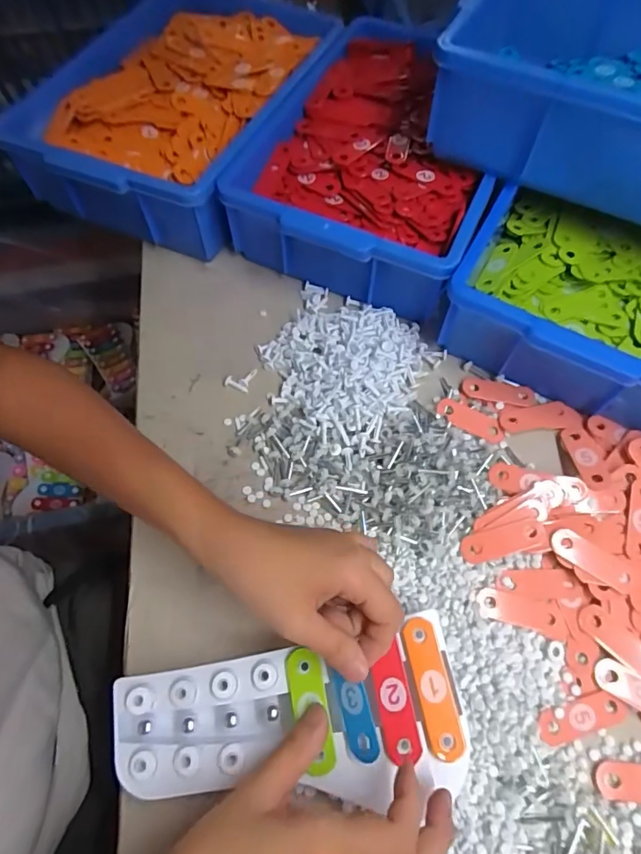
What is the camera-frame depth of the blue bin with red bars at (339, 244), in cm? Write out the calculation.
Opposite edges: (426, 32), (312, 283)
Physical size parallel to the image plane ≈ 30.6 cm
Size in pixels = sqrt((426 - 312)^2 + (283 - 32)^2) = 276 px
Focal length ≈ 480 px
Depth = focal length * physical size / size in pixels = 480 * 30.6 / 276 = 53.2 cm
